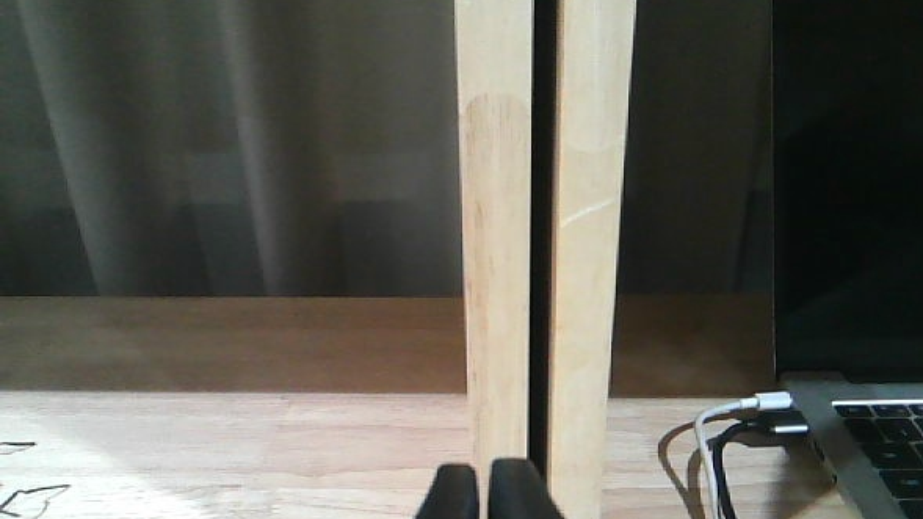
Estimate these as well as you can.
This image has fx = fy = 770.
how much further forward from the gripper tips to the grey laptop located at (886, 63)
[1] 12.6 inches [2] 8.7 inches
1
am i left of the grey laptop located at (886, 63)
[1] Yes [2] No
1
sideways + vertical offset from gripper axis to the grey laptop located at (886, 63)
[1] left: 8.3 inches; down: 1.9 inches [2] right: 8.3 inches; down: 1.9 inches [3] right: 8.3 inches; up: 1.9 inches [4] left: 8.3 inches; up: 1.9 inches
3
